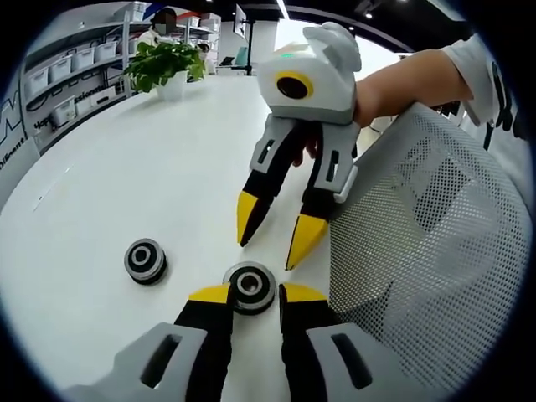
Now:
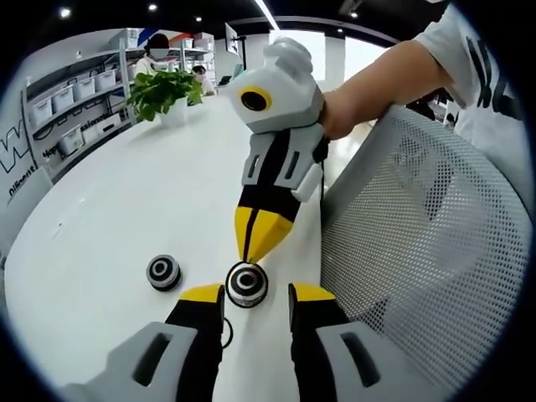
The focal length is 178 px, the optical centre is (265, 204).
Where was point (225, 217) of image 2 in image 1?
[222, 199]
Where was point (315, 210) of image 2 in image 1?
hidden
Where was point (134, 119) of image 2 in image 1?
[129, 92]
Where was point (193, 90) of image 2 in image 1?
[196, 64]
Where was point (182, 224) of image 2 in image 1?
[170, 204]
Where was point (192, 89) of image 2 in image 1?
[194, 63]
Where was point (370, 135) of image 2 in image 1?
[390, 129]
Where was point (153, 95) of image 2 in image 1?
[152, 66]
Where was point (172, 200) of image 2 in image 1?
[162, 175]
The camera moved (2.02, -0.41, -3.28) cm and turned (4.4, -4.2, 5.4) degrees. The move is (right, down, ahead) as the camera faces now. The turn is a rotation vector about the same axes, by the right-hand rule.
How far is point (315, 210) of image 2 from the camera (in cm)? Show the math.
In image 1: hidden, so can't triangulate
Estimated depth ~ 26.2 cm
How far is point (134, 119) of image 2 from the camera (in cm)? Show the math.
In image 1: (129, 92)
Lens distortion: too large to triangulate
Estimated depth ~ 169.5 cm
